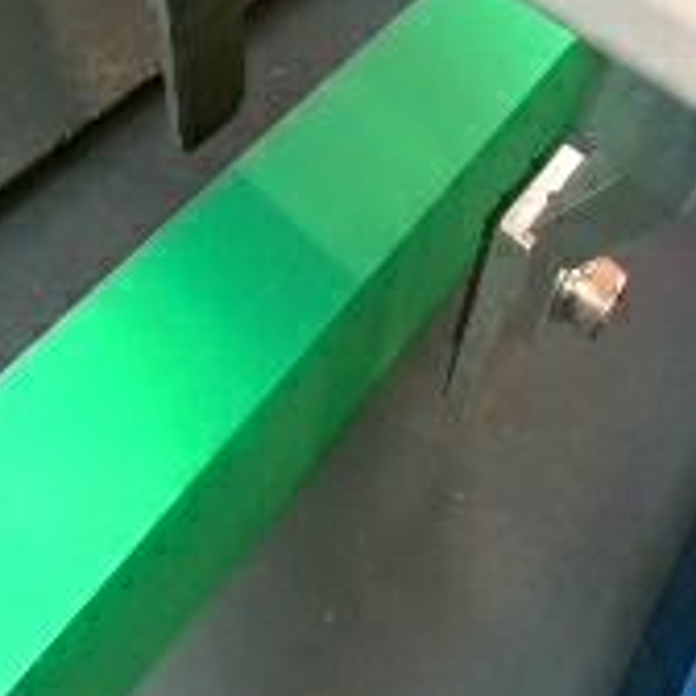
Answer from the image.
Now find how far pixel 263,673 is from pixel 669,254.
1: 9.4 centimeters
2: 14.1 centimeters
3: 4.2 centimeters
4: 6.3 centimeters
2

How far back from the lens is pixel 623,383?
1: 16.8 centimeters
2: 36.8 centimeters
1

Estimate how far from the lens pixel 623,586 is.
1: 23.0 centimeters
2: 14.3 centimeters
2

